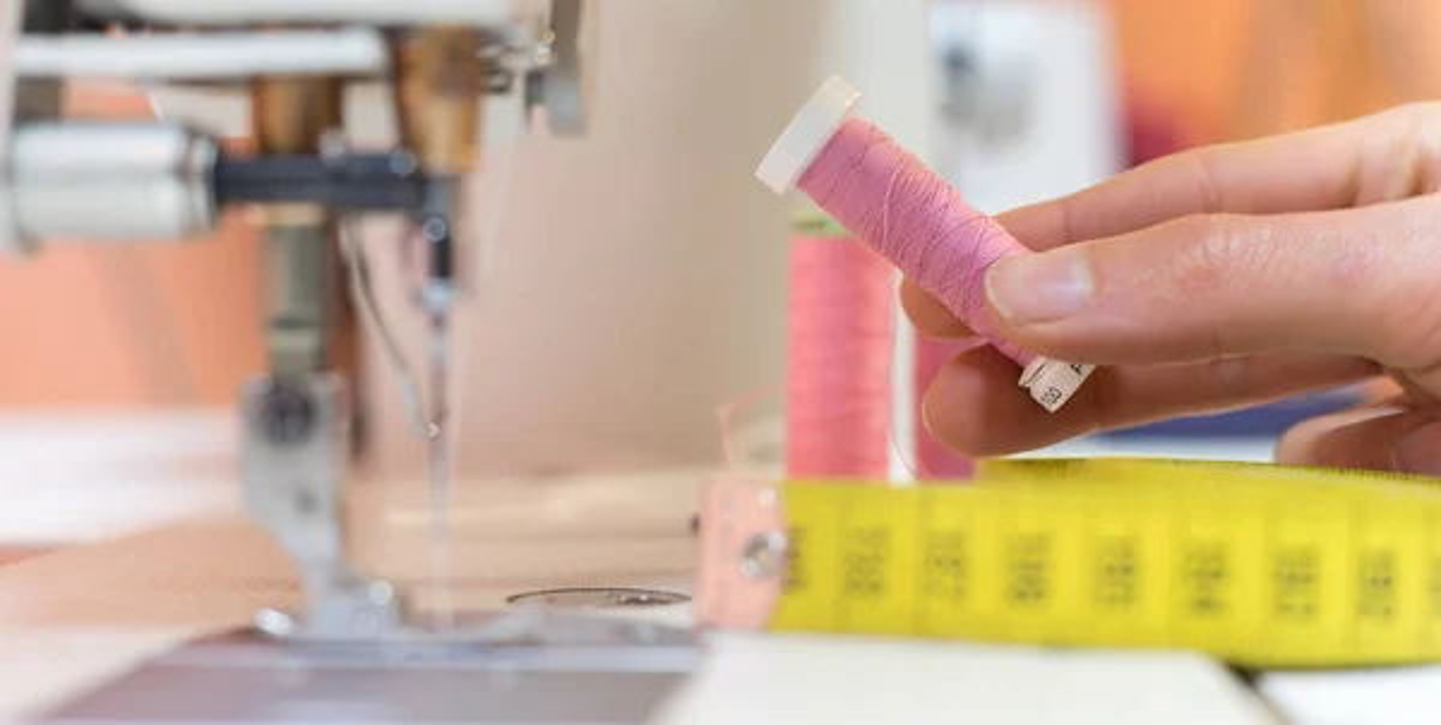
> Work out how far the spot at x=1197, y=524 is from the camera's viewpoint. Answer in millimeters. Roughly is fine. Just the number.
223
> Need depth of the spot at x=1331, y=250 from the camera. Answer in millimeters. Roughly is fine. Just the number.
244
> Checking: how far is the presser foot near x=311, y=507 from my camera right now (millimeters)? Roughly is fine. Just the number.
216
